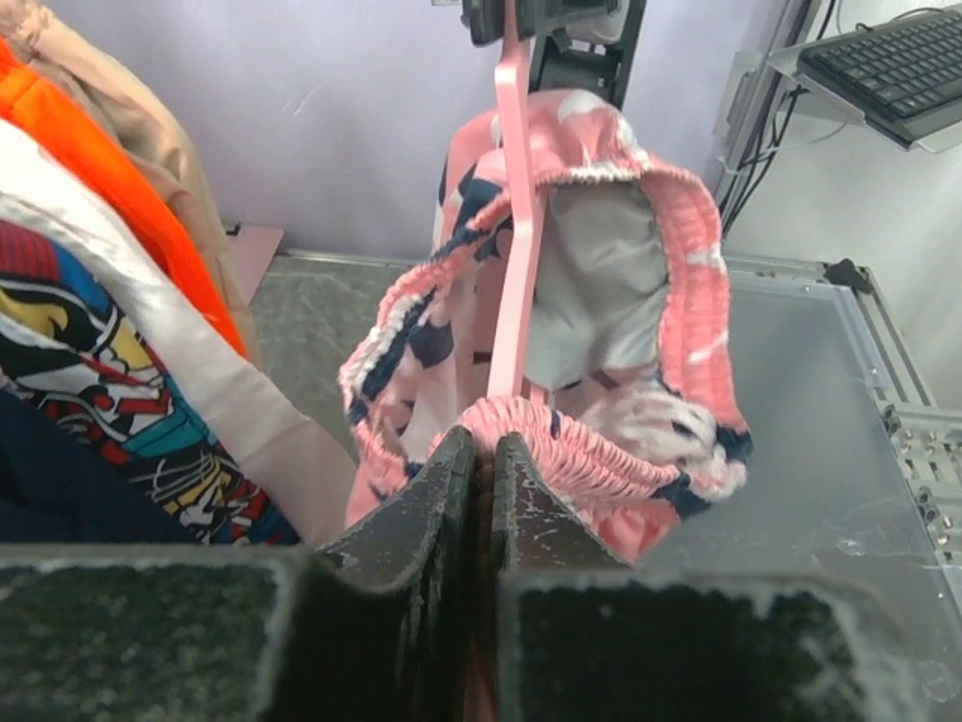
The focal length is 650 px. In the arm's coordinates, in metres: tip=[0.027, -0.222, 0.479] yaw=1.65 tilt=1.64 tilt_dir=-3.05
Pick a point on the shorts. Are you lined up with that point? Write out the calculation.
Shorts: pixel (693, 301)
Spot straight below the gripper: below the picture
Offset right in the picture ≈ 0.074 m
Offset up in the picture ≈ 0.092 m
Picture right, in the arm's axes = (cos(yaw), sin(yaw)) = (cos(1.65), sin(1.65)) = (-0.079, 0.997)
Picture up, in the arm's axes = (-sin(yaw), cos(yaw)) = (-0.997, -0.079)
Move = offset right · picture right + offset up · picture up = 0.074 · (-0.079, 0.997) + 0.092 · (-0.997, -0.079) = (-0.098, 0.067) m
Target = tip + move = (0.027, -0.222) + (-0.098, 0.067) = (-0.071, -0.155) m
Length of the move = √((-0.098)² + 0.067²) = 0.119 m
Lined up (within 0.02 m)? 0.119 ≥ 0.02, so no
